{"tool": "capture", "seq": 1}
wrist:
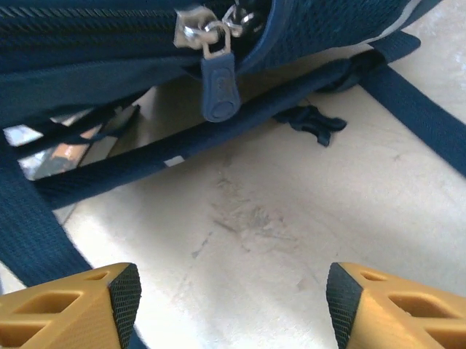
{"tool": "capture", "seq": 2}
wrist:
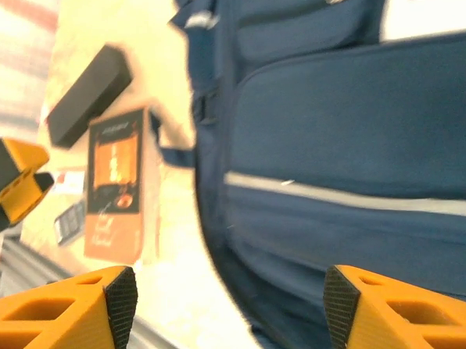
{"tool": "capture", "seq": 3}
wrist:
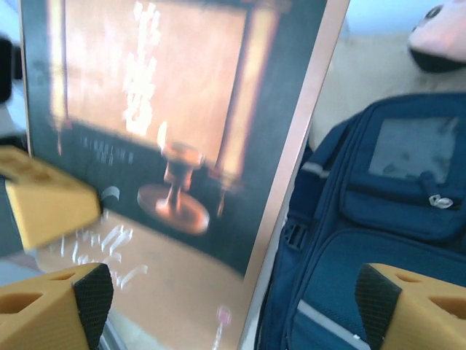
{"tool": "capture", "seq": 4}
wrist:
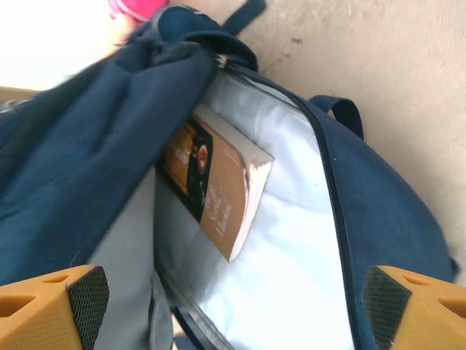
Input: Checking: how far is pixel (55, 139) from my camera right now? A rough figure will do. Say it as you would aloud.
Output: eighteen centimetres
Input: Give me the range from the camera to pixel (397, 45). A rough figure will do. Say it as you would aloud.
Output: twenty-three centimetres
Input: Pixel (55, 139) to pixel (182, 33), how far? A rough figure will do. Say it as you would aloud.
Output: fourteen centimetres
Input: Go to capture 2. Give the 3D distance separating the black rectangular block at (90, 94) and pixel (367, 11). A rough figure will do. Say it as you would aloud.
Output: forty centimetres
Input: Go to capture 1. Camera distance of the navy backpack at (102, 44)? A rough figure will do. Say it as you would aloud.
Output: eleven centimetres
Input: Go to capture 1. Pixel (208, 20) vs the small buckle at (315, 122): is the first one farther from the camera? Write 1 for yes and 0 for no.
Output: 0
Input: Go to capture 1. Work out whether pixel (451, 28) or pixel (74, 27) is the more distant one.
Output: pixel (451, 28)
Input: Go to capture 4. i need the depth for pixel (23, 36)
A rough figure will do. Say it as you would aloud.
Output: fifty-six centimetres
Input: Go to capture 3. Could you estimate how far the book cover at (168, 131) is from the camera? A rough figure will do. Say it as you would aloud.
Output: twelve centimetres
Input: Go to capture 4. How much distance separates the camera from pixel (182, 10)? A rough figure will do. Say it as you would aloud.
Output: twenty-six centimetres
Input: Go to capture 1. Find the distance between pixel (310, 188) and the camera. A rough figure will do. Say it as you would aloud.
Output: twenty-one centimetres
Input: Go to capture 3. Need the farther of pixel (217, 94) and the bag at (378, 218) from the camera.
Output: the bag at (378, 218)
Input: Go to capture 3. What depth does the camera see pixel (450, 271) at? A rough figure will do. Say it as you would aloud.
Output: twenty-four centimetres
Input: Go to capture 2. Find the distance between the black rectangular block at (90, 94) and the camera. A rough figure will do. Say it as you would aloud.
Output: forty-six centimetres
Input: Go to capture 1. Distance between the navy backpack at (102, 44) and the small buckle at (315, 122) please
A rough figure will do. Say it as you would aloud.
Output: seventeen centimetres
